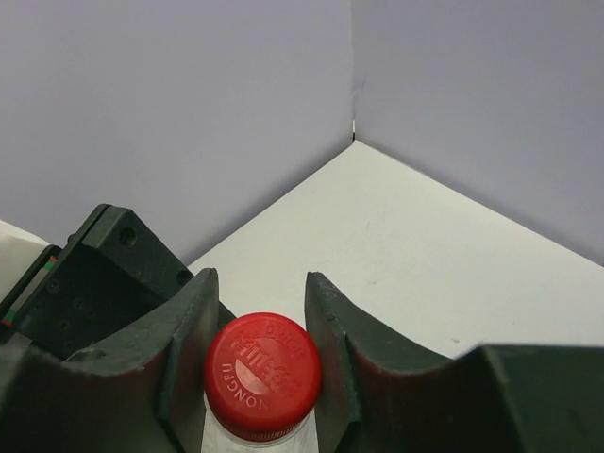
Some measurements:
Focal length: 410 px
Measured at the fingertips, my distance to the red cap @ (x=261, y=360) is 49 mm.
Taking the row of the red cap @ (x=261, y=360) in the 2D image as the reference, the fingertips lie above it.
